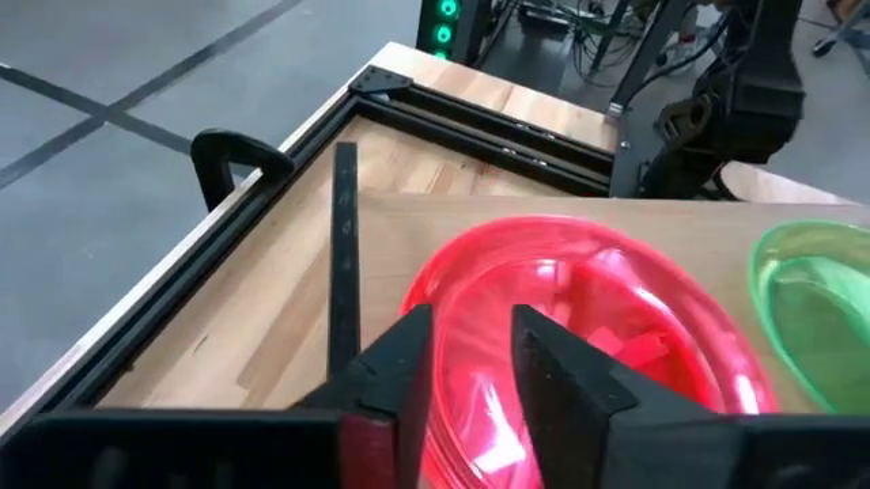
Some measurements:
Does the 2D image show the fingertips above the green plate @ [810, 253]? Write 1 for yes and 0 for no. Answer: 0
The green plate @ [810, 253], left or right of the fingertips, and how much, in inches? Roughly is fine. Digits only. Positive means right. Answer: +8
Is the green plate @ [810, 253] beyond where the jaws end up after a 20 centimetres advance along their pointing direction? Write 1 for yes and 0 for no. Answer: 0
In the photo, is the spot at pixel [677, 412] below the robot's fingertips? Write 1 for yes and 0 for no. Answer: 1
